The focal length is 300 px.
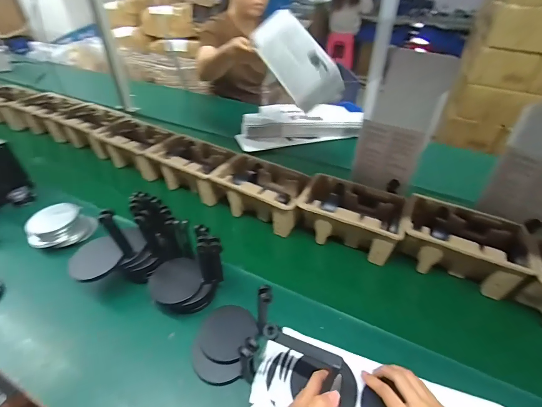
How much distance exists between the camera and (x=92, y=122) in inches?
39.33

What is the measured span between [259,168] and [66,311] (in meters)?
0.52

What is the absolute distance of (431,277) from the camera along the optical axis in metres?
0.67

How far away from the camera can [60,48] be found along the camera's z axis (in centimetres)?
190.9

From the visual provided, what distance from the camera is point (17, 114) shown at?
1088mm

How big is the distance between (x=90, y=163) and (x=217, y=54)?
58.5cm

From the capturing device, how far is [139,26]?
84.10 inches

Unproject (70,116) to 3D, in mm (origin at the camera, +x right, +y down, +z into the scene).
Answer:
(-684, -295, 1018)

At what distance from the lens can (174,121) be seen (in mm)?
1844

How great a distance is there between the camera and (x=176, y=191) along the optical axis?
0.89 m

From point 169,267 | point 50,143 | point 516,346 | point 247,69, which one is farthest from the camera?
point 247,69

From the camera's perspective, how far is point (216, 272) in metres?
0.56

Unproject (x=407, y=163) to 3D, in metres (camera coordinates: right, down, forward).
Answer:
(0.344, -0.100, 0.750)

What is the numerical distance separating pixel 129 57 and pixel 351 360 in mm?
2540

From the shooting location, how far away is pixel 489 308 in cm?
62.4

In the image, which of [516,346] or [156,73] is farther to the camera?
[156,73]

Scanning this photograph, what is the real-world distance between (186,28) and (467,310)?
2.20 m

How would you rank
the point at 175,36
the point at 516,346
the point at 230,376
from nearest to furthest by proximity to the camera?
1. the point at 230,376
2. the point at 516,346
3. the point at 175,36

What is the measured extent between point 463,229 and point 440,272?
0.11 metres

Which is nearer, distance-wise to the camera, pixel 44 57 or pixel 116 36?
pixel 44 57

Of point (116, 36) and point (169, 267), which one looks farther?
point (116, 36)

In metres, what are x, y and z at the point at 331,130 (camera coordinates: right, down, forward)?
(0.219, -0.265, 1.083)

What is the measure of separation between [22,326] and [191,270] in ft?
1.06
